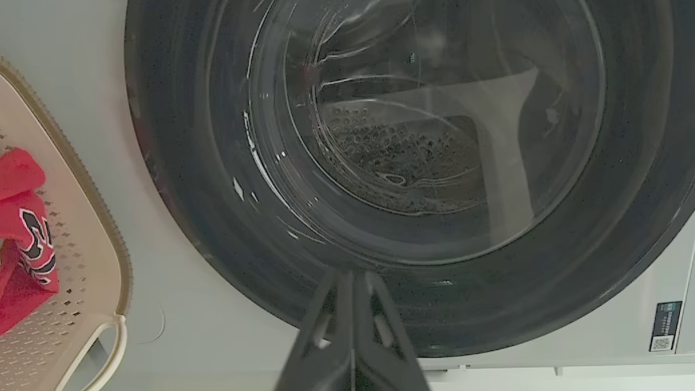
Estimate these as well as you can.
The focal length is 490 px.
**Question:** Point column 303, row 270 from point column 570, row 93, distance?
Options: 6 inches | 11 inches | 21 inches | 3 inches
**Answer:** 11 inches

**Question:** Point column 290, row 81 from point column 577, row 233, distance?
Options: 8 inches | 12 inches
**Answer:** 12 inches

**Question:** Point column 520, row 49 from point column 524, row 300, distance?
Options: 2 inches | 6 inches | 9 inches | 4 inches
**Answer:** 9 inches

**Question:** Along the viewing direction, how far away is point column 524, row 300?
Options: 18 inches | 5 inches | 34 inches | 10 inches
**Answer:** 18 inches

